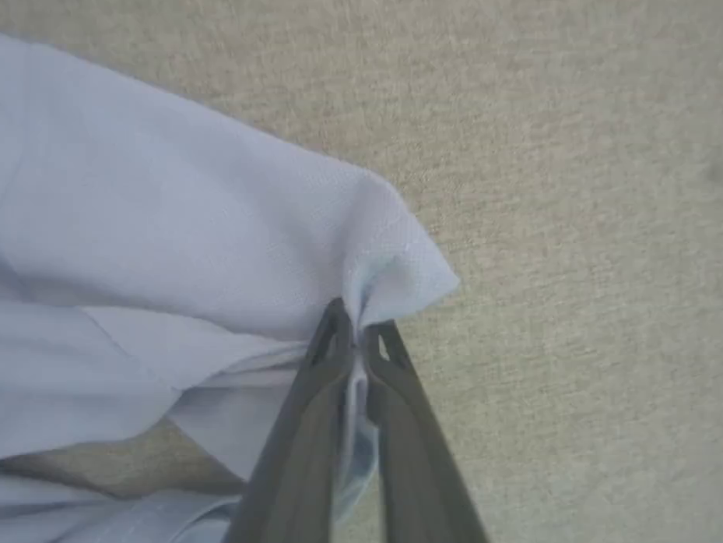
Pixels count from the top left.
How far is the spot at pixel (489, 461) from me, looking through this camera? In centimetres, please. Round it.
I'd say 13 centimetres.
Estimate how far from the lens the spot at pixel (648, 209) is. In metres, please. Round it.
0.13 metres or so.
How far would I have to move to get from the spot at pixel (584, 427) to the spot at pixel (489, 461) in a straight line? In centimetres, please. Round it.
Roughly 3 centimetres in a straight line.
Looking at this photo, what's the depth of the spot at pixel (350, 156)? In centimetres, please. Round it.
Approximately 11 centimetres.
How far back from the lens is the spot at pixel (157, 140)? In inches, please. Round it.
Estimated at 4 inches.
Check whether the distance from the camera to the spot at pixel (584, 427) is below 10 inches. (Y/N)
Y
